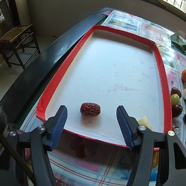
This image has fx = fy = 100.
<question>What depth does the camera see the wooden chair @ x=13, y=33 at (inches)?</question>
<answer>34 in</answer>
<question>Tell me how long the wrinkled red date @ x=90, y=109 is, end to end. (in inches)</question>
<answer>1 in</answer>
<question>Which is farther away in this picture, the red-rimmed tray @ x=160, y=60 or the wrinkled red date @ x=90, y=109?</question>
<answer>the red-rimmed tray</answer>
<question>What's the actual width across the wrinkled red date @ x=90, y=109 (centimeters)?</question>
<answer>2 cm</answer>
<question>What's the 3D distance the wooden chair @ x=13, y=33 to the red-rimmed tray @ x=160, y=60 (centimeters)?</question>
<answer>133 cm</answer>
